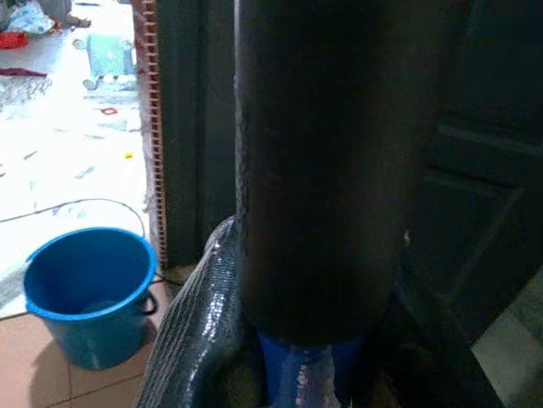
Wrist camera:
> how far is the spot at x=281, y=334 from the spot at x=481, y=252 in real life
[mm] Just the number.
945
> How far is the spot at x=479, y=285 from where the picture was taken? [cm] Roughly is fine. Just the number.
91
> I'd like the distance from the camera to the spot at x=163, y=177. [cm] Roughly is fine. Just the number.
93
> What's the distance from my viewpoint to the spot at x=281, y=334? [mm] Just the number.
60
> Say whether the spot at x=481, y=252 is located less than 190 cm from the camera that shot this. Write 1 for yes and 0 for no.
1
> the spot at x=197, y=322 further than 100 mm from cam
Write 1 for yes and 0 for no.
0
